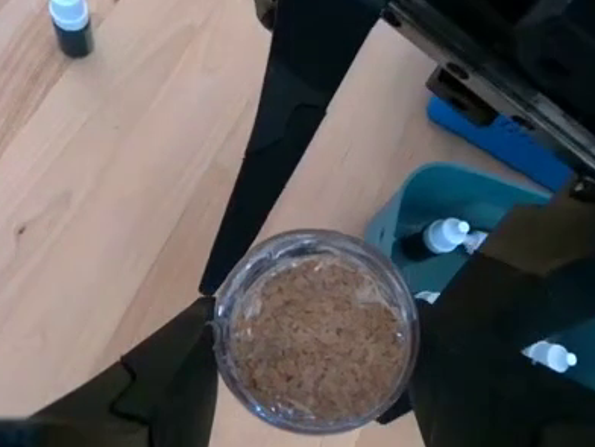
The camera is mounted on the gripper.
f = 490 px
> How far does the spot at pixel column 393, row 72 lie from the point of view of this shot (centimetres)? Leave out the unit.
33.0
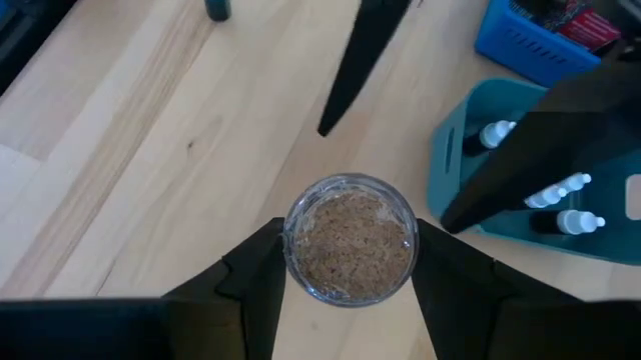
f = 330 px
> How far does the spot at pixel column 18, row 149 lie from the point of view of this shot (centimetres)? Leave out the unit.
21.3
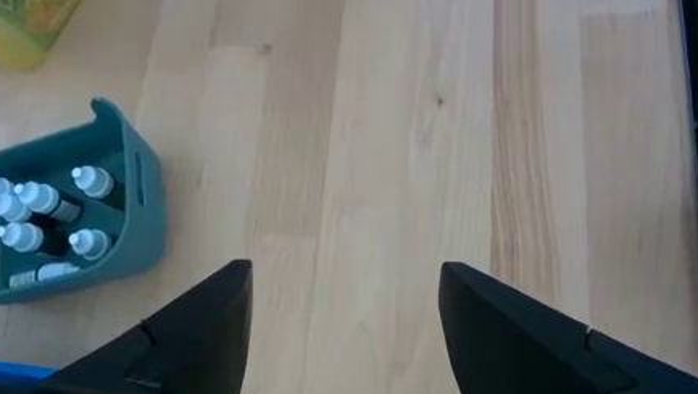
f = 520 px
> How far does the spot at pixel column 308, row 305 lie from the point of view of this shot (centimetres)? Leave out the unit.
29.2
